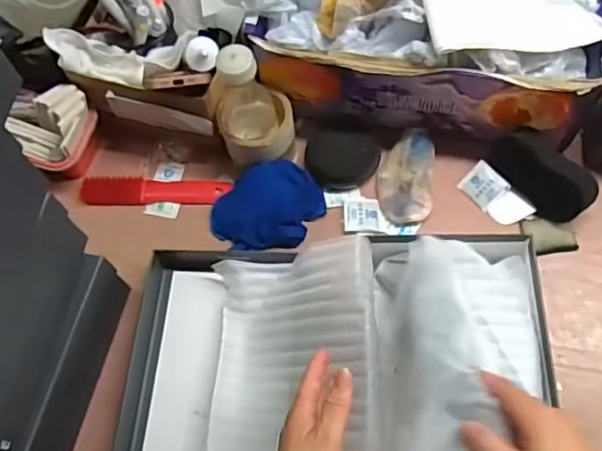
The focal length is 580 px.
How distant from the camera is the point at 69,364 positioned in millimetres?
594

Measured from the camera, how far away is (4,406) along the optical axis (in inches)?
20.09

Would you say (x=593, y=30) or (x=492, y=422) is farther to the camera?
(x=593, y=30)

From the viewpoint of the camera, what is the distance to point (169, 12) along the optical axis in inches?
29.43

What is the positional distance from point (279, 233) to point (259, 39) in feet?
0.727

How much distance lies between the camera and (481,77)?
2.024ft

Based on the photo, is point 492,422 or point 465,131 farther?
point 465,131

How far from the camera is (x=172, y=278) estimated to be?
2.254 feet

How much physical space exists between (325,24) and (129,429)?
0.489 metres

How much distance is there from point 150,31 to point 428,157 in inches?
14.80

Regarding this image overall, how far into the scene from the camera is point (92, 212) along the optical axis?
2.418 feet

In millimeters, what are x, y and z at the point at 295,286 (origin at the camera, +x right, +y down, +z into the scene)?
(-6, 66, 627)

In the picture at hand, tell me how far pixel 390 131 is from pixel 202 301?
316 millimetres

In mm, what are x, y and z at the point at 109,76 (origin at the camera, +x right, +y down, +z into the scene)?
(-231, -180, 707)

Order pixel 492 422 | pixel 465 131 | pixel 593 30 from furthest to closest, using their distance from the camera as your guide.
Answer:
pixel 465 131 > pixel 593 30 > pixel 492 422

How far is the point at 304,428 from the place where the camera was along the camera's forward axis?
44.5cm

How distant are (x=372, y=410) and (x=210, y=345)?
0.674 feet

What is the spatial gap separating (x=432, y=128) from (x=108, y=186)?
417 millimetres

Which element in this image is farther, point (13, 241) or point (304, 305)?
point (304, 305)

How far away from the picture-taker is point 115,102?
0.707 meters

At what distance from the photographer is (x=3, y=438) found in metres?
0.515

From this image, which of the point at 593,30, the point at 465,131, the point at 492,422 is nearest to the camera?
the point at 492,422

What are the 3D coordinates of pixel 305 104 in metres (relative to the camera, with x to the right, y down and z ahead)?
(0.006, -0.155, 0.739)
